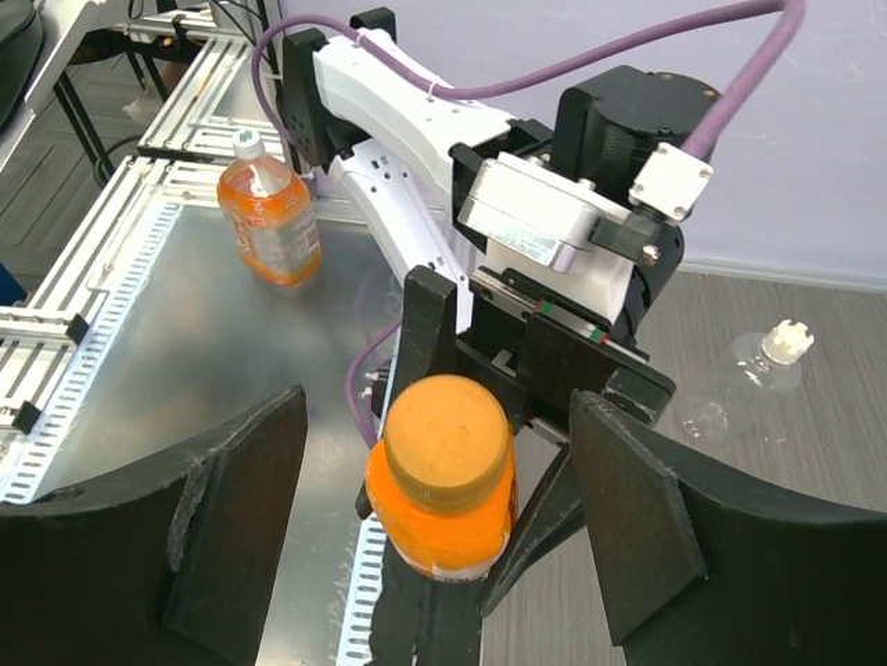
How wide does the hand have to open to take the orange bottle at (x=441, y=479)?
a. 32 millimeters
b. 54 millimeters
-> b. 54 millimeters
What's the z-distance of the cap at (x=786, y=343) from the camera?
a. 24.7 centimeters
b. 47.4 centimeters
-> b. 47.4 centimeters
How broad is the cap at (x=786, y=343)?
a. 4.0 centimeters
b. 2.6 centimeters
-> a. 4.0 centimeters
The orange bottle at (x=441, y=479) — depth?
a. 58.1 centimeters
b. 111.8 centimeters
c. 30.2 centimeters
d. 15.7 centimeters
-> d. 15.7 centimeters
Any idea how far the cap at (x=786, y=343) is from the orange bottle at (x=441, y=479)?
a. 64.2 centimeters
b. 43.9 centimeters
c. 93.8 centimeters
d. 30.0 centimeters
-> b. 43.9 centimeters
